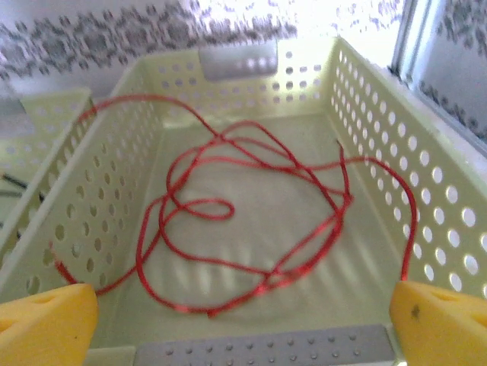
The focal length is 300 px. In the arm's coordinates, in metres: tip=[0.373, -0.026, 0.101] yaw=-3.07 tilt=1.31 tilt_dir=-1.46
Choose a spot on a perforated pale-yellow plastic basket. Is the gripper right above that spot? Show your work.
Perforated pale-yellow plastic basket: at (365, 137)
Going straight down, the gripper lands at: (252, 331)
Error right in the image ≈ 0.095 m
Error up in the image ≈ 0.165 m
Image right, in the arm's axes = (cos(yaw), sin(yaw)) = (cos(-3.07), sin(-3.07)) = (-0.997, -0.072)
Image up, in the arm's axes = (-sin(yaw), cos(yaw)) = (0.072, -0.997)
Move = error right × image right + error up × image up = 0.095 × (-0.997, -0.072) + 0.165 × (0.072, -0.997) = (-0.083, -0.171) m
New position = tip + move = (0.373, -0.026) + (-0.083, -0.171) = (0.290, -0.197) m
Length of the move = √((-0.083)² + (-0.171)²) = 0.190 m
Lined up (within 0.02 m)? 0.190 ≥ 0.02, so no
